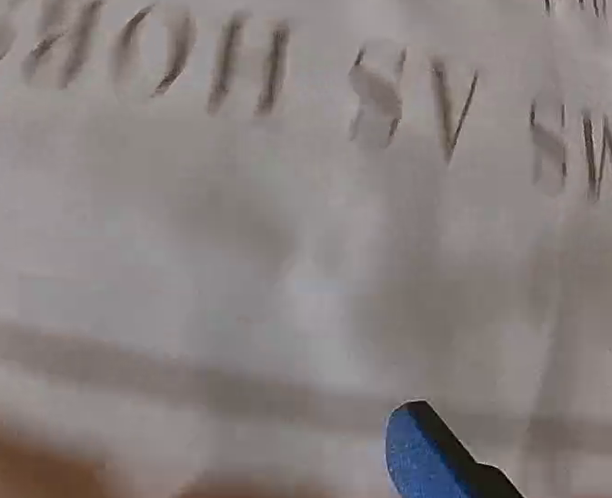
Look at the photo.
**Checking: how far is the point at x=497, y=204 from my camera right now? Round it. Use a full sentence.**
Measured from the camera, the point at x=497, y=204 is 0.15 meters away.

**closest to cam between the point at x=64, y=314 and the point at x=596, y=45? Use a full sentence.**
From the camera's viewpoint, the closer of the point at x=64, y=314 and the point at x=596, y=45 is the point at x=64, y=314.

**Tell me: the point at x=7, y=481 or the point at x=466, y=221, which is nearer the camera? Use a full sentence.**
Of the point at x=7, y=481 and the point at x=466, y=221, the shallower in depth is the point at x=7, y=481.

